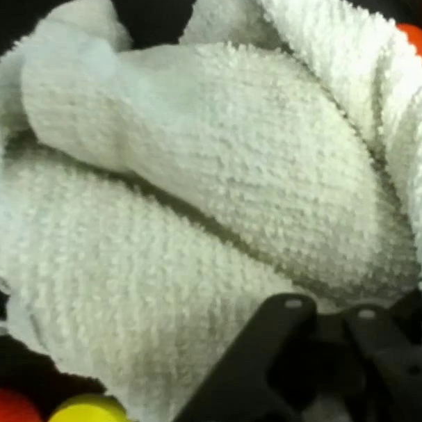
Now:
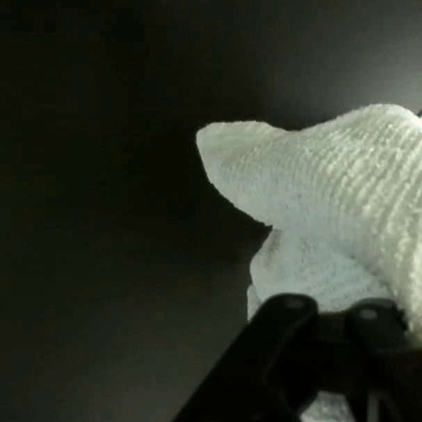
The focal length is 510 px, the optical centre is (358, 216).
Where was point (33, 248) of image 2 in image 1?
out of view
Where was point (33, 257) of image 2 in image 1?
out of view
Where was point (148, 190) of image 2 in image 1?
out of view
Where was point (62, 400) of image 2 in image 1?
out of view
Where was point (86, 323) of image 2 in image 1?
out of view
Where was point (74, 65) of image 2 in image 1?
out of view
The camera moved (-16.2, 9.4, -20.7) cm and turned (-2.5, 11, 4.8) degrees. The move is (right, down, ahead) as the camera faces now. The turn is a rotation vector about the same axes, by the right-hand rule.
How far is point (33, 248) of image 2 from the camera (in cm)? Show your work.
Match in image 1: out of view, so can't triangulate
Depth ~ 35.0 cm
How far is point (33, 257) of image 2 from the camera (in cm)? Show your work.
Match in image 1: out of view, so can't triangulate
Depth ~ 35.1 cm
